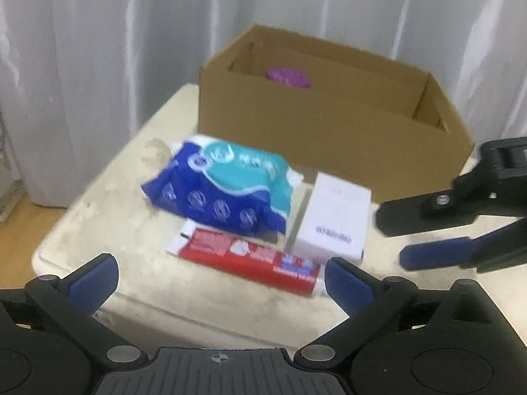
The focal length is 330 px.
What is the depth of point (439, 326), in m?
0.060
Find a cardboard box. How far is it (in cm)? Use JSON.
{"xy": [375, 121], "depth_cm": 29.5}
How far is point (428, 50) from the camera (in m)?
0.526
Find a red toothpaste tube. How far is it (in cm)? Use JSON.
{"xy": [209, 250], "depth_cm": 24.6}
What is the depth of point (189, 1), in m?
0.574
